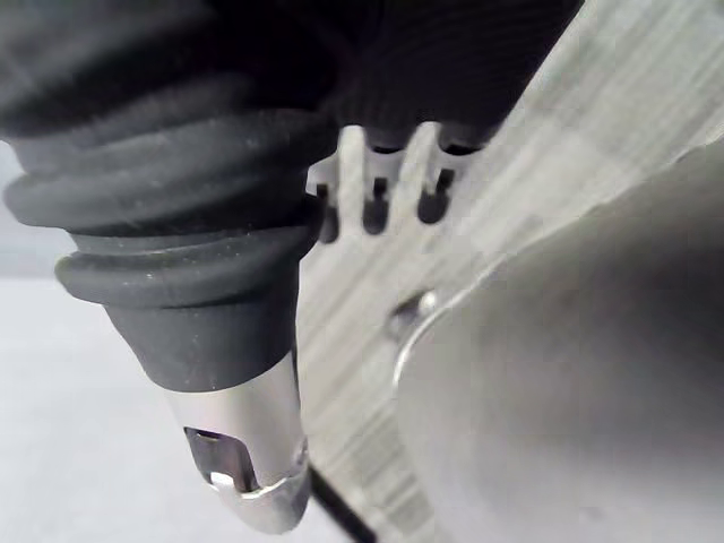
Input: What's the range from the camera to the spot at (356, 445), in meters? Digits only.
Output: 0.69
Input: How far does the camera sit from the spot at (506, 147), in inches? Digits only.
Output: 23
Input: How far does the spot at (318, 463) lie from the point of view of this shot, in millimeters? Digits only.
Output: 730
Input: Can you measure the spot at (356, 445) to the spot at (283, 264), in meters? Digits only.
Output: 0.71
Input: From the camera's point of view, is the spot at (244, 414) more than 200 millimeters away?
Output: No
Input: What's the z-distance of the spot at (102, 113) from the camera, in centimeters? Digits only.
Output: 4
